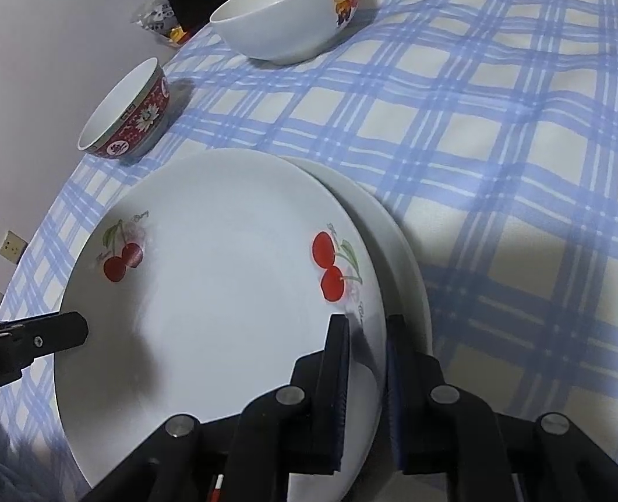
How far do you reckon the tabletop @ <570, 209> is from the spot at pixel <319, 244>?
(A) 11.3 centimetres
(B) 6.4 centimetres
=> (A)
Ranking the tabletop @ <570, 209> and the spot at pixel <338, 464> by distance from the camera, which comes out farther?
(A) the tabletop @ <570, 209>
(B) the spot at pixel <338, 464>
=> (A)
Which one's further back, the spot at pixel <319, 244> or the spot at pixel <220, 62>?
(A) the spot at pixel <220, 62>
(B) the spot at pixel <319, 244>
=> (A)
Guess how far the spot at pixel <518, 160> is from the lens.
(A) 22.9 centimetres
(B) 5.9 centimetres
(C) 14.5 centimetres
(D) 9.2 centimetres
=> (C)
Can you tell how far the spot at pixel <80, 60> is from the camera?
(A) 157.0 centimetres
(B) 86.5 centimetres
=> (B)
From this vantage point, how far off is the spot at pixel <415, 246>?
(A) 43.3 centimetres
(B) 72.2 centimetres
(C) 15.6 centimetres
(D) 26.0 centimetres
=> (C)
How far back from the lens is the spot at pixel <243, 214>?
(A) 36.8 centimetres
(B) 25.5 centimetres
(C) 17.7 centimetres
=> (C)
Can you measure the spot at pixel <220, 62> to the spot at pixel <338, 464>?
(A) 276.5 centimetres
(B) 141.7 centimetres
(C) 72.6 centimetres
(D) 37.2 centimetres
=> (D)
